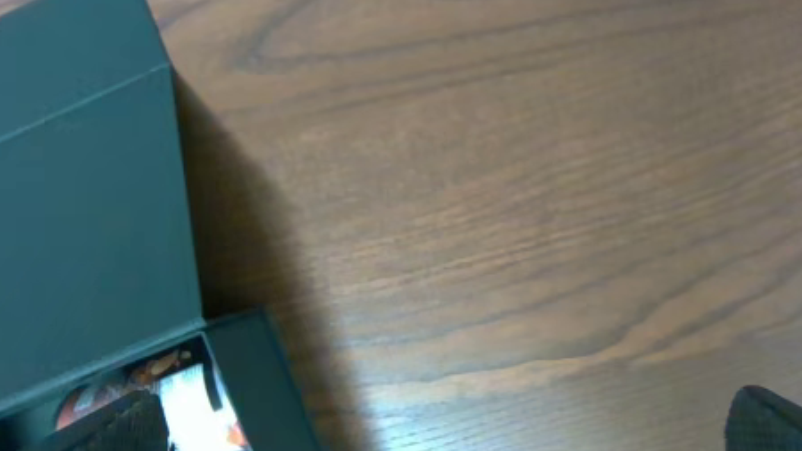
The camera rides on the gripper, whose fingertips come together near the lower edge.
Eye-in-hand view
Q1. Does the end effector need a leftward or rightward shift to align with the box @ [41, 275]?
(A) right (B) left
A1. (B)

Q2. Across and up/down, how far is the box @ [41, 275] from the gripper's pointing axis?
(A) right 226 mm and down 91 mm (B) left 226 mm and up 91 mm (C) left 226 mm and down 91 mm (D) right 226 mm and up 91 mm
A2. (C)

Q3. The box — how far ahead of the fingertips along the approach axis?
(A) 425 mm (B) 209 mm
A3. (B)

